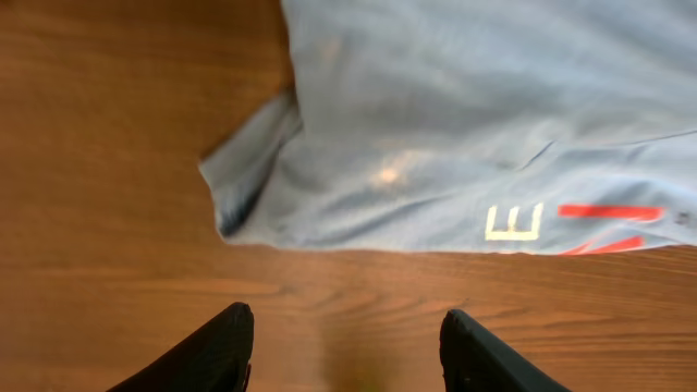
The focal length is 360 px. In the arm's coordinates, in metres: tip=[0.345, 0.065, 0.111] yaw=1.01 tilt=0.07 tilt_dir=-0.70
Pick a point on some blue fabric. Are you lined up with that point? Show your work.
Blue fabric: at (477, 114)
Where the gripper would land: (351, 150)
Error right in the image ~ 0.067 m
Error up in the image ~ 0.021 m
Image right, in the arm's axes = (cos(yaw), sin(yaw)) = (cos(1.01), sin(1.01)) = (0.532, 0.847)
Image up, in the arm's axes = (-sin(yaw), cos(yaw)) = (-0.847, 0.532)
Move = error right * image right + error up * image up = 0.067 * (0.532, 0.847) + 0.021 * (-0.847, 0.532) = (0.018, 0.068) m
Target = tip + move = (0.345, 0.065) + (0.018, 0.068) = (0.363, 0.133) m
Length of the move = sqrt(0.018**2 + 0.068**2) = 0.070 m
Lined up (within 0.02 m)? 0.070 >= 0.02, so no
